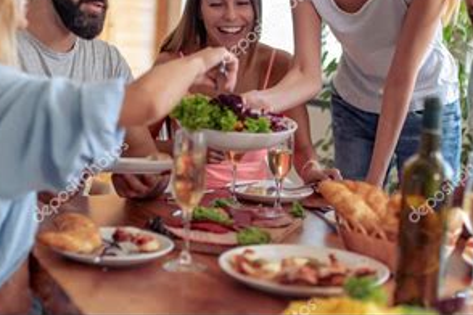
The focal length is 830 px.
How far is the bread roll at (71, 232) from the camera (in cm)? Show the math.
Endpoints: (38, 236), (103, 243)
Actual size: about 9.9 cm
Apparent size = sqrt((103 - 38)^2 + (243 - 236)^2) = 65 px
Distance from the camera = focal length * actual size / apparent size = 830 * 9.9 / 65 = 126.4 cm
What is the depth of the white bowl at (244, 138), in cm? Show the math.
Endpoints: (206, 144), (296, 130)
Actual size: about 17.7 cm
Apparent size = sqrt((296 - 206)^2 + (144 - 130)^2) = 91 px
Distance from the camera = focal length * actual size / apparent size = 830 * 17.7 / 91 = 161.4 cm
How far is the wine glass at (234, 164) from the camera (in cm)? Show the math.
Endpoints: (234, 151), (234, 206)
Actual size: about 11.1 cm
Apparent size = 206 - 151 = 55 px
Distance from the camera = focal length * actual size / apparent size = 830 * 11.1 / 55 = 167.5 cm
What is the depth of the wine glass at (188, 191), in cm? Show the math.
Endpoints: (188, 129), (182, 271)
Actual size: about 21.7 cm
Apparent size = sqrt((188 - 182)^2 + (271 - 129)^2) = 142 px
Distance from the camera = focal length * actual size / apparent size = 830 * 21.7 / 142 = 126.8 cm
